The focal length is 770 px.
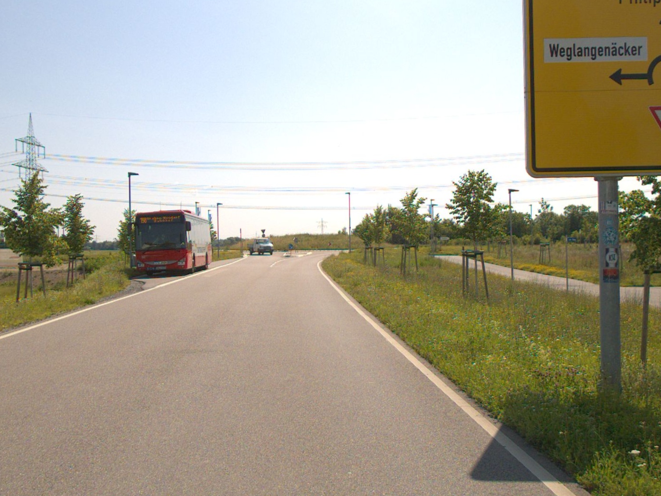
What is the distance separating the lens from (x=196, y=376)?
28.6 feet

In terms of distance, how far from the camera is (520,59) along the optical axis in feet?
28.6

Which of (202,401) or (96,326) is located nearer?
(202,401)

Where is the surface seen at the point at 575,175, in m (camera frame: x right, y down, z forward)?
(2.88, -0.82, 9.12)

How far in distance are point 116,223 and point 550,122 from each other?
1788 inches

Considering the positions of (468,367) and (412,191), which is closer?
(468,367)

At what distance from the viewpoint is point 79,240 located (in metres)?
36.8

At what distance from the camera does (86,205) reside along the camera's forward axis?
37.3 metres

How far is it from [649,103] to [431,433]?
190 inches

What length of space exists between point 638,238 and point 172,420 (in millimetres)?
7112

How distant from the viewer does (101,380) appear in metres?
8.46

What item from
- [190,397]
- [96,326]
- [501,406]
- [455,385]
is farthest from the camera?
[96,326]

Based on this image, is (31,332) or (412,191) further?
(412,191)

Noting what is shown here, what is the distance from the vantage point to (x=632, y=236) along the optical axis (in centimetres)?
1149

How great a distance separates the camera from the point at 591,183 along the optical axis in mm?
9138

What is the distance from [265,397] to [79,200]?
1258 inches

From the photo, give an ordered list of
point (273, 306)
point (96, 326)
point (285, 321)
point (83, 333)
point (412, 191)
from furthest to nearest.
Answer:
point (412, 191) → point (273, 306) → point (285, 321) → point (96, 326) → point (83, 333)

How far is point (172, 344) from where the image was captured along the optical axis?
1142 cm

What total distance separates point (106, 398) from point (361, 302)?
521 inches

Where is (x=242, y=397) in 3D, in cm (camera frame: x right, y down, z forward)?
(-87, 142, 759)

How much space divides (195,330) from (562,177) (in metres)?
7.04

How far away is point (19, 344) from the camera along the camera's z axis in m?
11.4

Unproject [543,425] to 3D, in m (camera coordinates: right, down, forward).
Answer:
(1.70, 1.35, 6.19)
